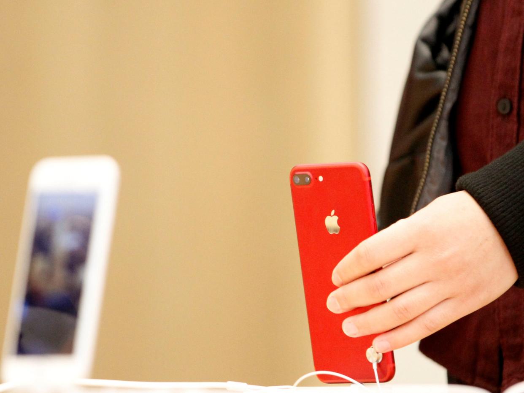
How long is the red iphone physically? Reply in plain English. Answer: It's 15.2 cm long.
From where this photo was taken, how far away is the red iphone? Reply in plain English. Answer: Looks like 57.2 cm.
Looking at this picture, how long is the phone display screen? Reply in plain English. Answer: It measures roughly 10.8 cm.
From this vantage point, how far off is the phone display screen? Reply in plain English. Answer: 54.3 cm.
